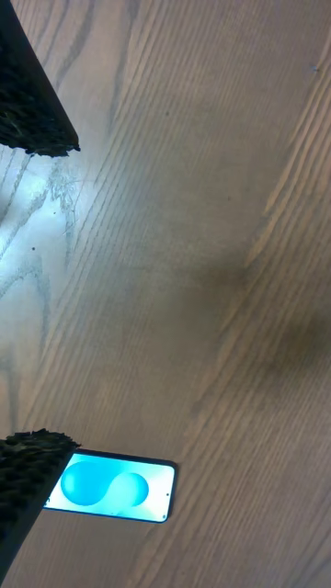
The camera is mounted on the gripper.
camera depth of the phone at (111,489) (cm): 34
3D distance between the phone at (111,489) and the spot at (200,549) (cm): 14
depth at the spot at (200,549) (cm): 37
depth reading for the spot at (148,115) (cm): 31
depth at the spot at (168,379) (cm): 34
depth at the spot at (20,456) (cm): 9
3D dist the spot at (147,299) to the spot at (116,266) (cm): 5
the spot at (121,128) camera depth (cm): 31
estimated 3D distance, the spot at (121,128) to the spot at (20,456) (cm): 31
